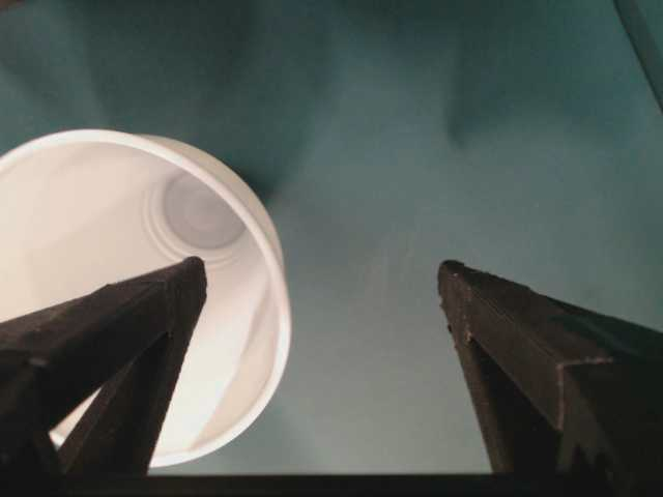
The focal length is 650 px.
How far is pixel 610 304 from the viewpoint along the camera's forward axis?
0.689ft

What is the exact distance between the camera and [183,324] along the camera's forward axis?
0.381 ft

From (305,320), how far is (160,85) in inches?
3.46

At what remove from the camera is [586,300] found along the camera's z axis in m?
0.210

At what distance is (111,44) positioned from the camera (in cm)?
19.1

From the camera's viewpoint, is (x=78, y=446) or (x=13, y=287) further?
(x=13, y=287)

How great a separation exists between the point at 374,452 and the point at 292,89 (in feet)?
0.434

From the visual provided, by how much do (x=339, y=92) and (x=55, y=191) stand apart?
0.084 metres

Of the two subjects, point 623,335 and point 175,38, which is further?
point 175,38

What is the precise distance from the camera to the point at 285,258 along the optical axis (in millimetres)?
212

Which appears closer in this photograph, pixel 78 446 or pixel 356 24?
pixel 78 446

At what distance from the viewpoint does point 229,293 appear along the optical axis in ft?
0.671

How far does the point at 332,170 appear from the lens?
20.0 centimetres

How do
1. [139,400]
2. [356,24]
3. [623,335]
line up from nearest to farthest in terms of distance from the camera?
1. [623,335]
2. [139,400]
3. [356,24]

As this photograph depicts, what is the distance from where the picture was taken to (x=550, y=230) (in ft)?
0.663

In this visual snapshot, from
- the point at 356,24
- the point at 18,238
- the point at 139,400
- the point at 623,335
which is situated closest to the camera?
the point at 623,335

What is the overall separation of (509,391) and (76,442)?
6.5 cm

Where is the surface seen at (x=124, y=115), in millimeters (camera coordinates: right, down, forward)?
(-68, -51, 199)

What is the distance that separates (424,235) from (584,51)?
7.1 cm

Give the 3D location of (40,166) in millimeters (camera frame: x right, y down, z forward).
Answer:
(-70, -26, 147)

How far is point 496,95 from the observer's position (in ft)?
0.619

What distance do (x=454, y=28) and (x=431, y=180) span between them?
44 millimetres

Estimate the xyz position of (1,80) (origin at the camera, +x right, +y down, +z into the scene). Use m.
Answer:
(-0.105, -0.061, 0.197)
